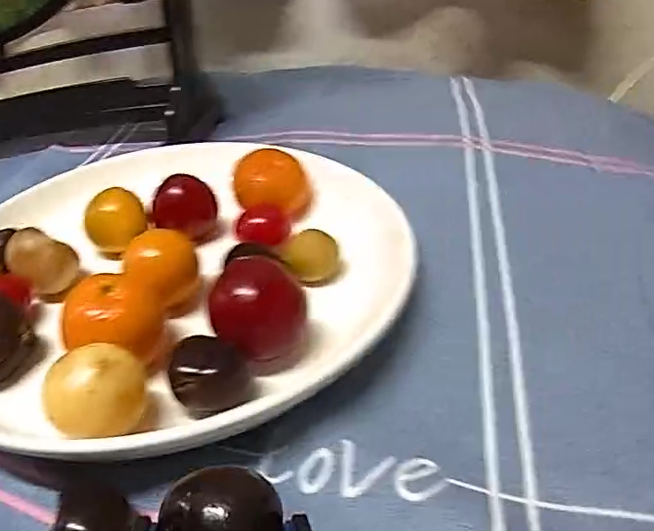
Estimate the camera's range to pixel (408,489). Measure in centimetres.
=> 17.0 cm, roughly.
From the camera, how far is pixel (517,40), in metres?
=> Maybe 0.951 m.
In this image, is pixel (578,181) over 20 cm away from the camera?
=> yes
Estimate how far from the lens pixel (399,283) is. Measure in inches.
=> The camera is 9.0 in from pixel (399,283).
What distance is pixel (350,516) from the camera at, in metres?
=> Close to 0.167 m.
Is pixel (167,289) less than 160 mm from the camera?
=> no
